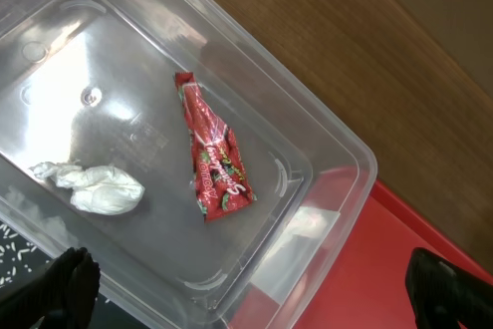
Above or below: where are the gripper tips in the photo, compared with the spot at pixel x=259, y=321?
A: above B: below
A
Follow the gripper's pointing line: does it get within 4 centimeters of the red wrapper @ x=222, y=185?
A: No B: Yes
A
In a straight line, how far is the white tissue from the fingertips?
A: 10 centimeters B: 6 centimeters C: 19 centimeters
C
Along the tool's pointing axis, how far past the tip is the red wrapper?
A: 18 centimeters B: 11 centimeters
A
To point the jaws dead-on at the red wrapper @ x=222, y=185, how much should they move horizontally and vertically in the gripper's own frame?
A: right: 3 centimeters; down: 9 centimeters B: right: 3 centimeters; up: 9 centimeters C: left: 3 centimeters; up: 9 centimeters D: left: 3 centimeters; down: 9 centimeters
D
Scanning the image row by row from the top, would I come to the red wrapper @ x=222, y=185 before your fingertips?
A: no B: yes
B
